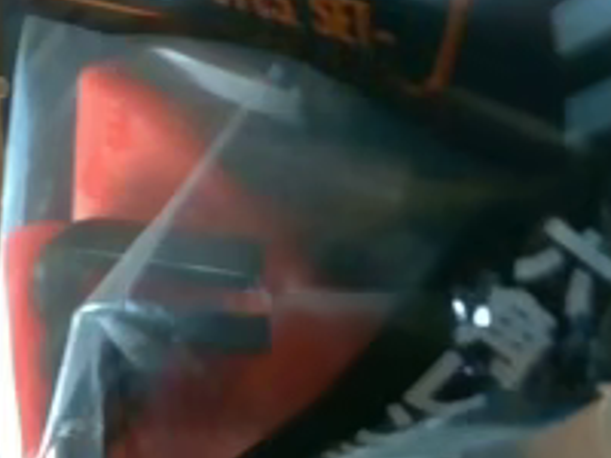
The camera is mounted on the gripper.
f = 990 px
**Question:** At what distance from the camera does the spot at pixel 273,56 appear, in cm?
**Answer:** about 10.8cm

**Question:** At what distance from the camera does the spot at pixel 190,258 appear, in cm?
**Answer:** about 9.6cm

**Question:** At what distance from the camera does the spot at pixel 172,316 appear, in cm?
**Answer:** about 9.2cm

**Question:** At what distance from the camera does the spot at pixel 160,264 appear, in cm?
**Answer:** about 9.5cm

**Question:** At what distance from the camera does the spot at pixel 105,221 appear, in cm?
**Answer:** about 9.5cm

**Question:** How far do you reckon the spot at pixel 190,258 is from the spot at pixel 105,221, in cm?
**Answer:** about 0.9cm

